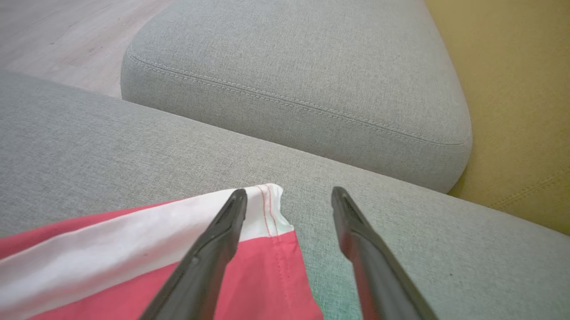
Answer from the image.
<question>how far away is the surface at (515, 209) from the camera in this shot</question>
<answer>~29.7 centimetres.</answer>
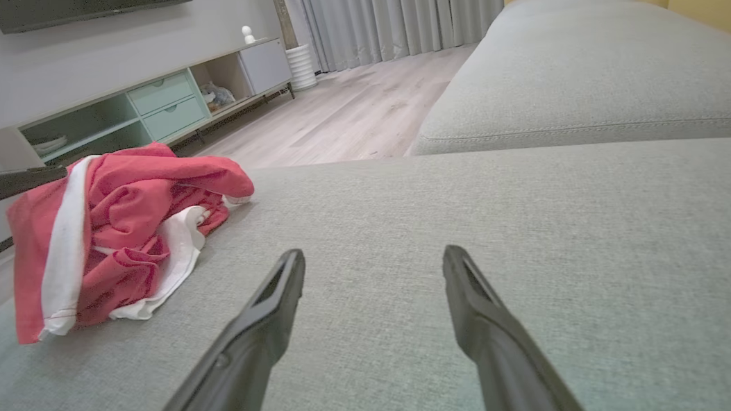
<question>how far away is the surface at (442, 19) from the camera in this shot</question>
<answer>~328.5 centimetres.</answer>
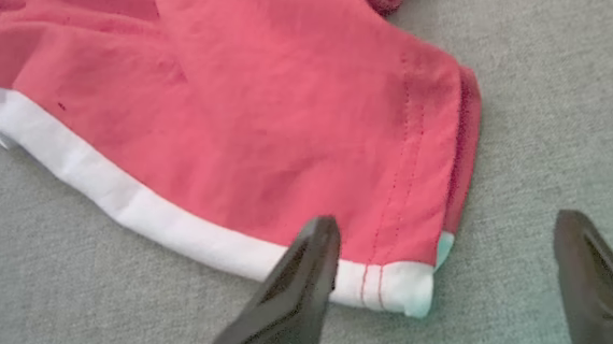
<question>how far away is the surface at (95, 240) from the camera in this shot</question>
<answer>~19.7 centimetres.</answer>
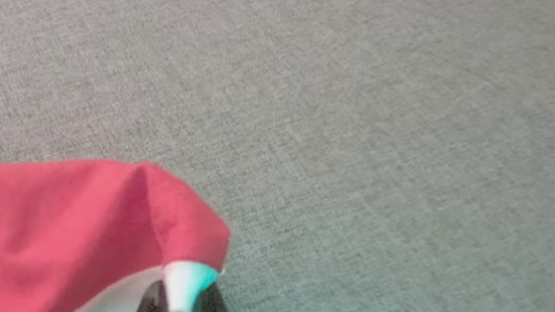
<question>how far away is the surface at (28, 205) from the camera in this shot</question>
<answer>~11.4 centimetres.</answer>
